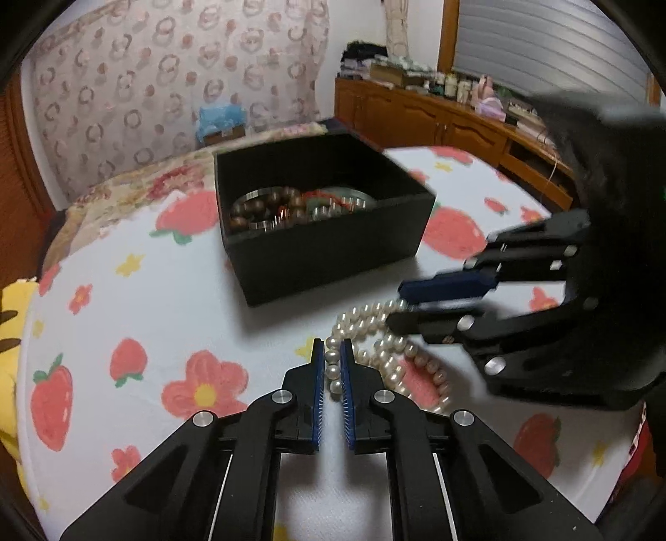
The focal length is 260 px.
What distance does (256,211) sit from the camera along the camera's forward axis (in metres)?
0.190

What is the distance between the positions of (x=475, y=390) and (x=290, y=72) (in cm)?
216.5

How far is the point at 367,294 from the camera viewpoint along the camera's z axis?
166mm

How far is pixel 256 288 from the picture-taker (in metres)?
0.144

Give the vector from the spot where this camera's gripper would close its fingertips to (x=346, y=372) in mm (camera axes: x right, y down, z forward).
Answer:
(6, 1, -31)

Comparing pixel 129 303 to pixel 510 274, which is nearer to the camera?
pixel 510 274

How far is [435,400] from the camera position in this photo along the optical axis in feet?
0.397

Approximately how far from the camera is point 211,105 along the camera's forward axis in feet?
4.542

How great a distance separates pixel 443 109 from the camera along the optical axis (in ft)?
3.519

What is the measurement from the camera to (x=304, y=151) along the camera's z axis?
21.1cm

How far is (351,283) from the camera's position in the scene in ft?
0.563

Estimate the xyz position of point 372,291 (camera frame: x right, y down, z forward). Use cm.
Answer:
(2.6, 0.6, 16.7)

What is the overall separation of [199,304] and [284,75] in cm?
206.9

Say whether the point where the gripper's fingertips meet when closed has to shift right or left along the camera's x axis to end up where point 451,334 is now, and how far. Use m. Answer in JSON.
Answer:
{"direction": "right", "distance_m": 0.055}

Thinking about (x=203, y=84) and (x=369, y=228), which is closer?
(x=369, y=228)

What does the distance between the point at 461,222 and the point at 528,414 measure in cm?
18.3

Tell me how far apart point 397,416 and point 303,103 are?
7.231 feet

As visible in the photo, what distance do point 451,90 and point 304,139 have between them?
1.726 meters

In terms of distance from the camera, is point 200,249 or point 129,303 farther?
point 200,249

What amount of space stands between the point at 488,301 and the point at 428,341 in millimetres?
84

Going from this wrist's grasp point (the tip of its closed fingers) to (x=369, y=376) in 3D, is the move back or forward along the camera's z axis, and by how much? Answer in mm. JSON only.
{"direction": "back", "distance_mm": 35}

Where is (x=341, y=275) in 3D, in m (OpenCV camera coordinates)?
(0.006, -0.005, 0.169)

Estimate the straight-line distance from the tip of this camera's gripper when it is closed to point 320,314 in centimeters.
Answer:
3.0

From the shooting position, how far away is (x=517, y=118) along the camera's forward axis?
994 millimetres

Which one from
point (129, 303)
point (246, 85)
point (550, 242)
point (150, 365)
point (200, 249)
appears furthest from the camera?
point (246, 85)

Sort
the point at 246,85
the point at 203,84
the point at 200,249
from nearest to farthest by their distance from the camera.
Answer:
the point at 200,249
the point at 203,84
the point at 246,85

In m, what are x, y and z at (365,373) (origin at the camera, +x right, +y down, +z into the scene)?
(0.013, 0.036, 0.097)
